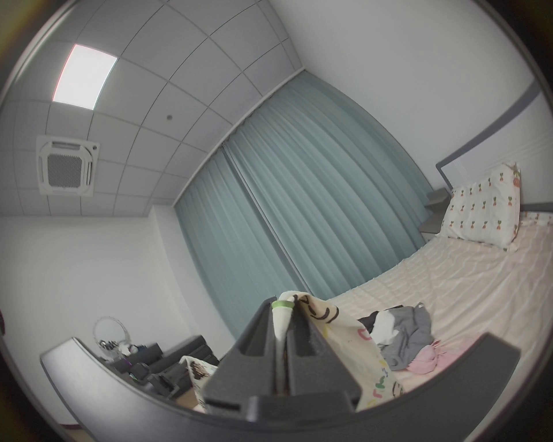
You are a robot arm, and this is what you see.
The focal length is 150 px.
How far off is the surface at column 286, row 224 from the surface at column 357, row 212 (feet)?
2.5
How far off is the surface at column 226, row 96 from the surface at column 232, row 137 (feet)?
2.1
How far off is the surface at column 268, row 277 from the surface at column 241, row 92 (feet)?
7.9
What's the depth of the surface at column 356, row 95 in this frame (feet)?
3.9
Camera distance of the surface at column 286, row 224 (feet)?
5.5
what depth is the surface at column 357, row 212 at
(Unit: feet)
4.5
depth of the surface at column 232, row 137
(Unit: feet)
6.7
Find the distance between the surface at column 268, row 277 and the camera. (Unit: feet)
5.9
